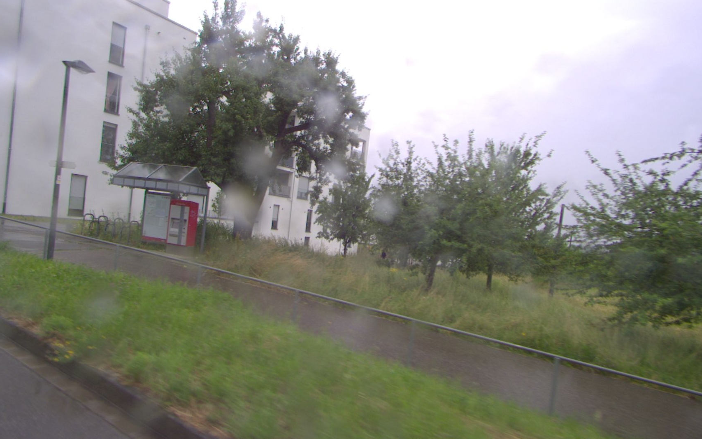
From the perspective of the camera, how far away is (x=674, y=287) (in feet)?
35.4

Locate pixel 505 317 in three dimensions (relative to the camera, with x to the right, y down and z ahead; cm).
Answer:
(460, 281, 1217)

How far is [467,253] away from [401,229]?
2.51 m

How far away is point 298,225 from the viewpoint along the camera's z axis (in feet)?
142

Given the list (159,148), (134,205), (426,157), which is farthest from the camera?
(134,205)

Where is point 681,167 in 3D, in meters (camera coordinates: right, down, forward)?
(9.57, -1.43, 12.14)

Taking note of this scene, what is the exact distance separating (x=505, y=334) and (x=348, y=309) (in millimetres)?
3981

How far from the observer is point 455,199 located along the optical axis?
1525 cm

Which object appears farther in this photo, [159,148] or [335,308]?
[159,148]

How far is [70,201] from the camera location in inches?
928

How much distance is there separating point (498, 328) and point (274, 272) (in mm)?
6417

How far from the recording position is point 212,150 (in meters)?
15.0

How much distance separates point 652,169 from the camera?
1387 cm

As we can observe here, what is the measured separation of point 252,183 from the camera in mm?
16065

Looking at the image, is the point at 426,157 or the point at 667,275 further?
the point at 426,157

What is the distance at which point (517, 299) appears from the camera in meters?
17.9

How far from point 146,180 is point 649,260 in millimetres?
15835

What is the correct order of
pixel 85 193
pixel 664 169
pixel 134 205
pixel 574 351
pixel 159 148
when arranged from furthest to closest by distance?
pixel 134 205
pixel 85 193
pixel 159 148
pixel 664 169
pixel 574 351

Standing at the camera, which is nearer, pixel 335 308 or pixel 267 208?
pixel 335 308

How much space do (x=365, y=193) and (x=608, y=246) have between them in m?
14.2

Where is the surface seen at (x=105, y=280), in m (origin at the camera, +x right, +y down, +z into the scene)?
(-3.59, 0.86, 5.82)

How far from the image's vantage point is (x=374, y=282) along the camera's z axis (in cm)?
1515

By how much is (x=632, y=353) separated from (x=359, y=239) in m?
14.8
